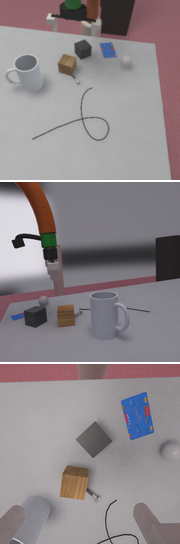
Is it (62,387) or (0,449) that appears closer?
(62,387)

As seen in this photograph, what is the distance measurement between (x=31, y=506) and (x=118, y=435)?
0.243 meters

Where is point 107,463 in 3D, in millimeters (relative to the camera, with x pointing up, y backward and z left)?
(-23, -250, -42)

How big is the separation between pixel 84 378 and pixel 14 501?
372 mm

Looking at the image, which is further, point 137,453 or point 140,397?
point 137,453

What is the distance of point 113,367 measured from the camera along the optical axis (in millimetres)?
954

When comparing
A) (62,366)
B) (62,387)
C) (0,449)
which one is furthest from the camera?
(62,366)

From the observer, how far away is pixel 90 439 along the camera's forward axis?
0.621 feet

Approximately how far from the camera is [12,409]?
0.715ft

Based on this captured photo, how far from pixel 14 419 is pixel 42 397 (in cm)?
7.3

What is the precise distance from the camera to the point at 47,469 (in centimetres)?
24.9

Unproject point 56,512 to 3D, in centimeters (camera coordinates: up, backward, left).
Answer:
(-15.0, -27.7, 8.7)

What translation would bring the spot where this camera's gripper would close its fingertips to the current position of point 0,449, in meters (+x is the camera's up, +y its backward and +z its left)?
(0.068, -0.130, 0.187)

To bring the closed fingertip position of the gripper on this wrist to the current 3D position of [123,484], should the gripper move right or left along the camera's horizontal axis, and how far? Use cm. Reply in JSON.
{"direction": "right", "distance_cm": 9.3}

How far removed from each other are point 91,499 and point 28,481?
0.519 feet

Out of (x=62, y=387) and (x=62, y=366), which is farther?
(x=62, y=366)

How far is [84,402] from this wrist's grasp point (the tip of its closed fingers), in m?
0.198

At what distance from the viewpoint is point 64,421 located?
0.226 m

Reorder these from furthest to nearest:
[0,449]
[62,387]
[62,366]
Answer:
[62,366]
[0,449]
[62,387]

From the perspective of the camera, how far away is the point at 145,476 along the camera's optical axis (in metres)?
0.260

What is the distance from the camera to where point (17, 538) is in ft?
0.552

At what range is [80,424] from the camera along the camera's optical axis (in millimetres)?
228

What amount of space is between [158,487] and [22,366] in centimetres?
132.0

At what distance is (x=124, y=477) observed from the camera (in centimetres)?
25.9

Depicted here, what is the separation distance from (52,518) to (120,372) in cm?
119.1

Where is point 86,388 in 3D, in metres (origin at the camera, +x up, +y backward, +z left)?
(0.129, -0.212, 0.008)
